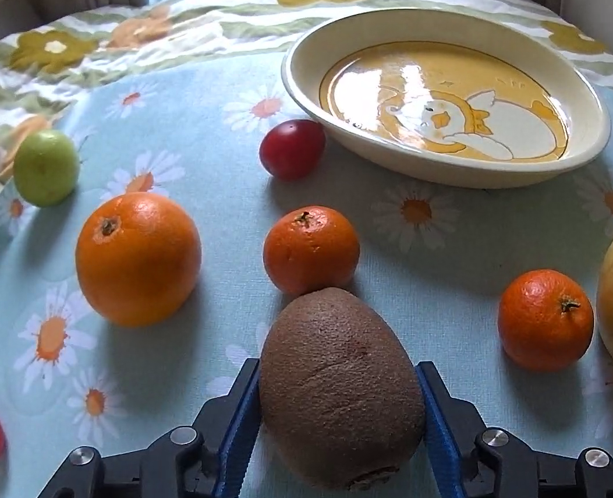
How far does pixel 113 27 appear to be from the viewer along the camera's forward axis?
95.1 cm

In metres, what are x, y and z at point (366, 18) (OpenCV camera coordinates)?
(0.041, -0.179, 0.233)

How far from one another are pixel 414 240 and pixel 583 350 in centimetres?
8.6

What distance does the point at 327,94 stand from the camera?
0.21m

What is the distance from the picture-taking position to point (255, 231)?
16.9cm

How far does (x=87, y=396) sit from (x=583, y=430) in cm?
21.3

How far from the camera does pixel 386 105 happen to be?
202 millimetres

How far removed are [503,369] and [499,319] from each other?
21mm

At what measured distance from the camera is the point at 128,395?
13.2 cm

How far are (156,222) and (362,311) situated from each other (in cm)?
8.3

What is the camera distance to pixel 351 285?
0.479ft

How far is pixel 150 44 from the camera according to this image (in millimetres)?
829

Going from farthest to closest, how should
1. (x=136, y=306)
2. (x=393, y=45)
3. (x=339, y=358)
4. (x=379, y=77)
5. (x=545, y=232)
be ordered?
(x=393, y=45), (x=379, y=77), (x=545, y=232), (x=136, y=306), (x=339, y=358)

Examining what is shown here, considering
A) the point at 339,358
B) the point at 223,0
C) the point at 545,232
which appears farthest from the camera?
the point at 223,0

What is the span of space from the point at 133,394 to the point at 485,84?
275mm

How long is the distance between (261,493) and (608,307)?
144 mm

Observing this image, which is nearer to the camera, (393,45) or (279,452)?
(279,452)

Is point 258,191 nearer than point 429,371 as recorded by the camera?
No

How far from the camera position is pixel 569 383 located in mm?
107

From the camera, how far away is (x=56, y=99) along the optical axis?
0.73m

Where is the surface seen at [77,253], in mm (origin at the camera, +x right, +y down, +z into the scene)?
(-95, 0, 127)

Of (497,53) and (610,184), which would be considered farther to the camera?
(497,53)

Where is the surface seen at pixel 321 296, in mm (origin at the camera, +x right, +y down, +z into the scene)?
(5, 15, 116)
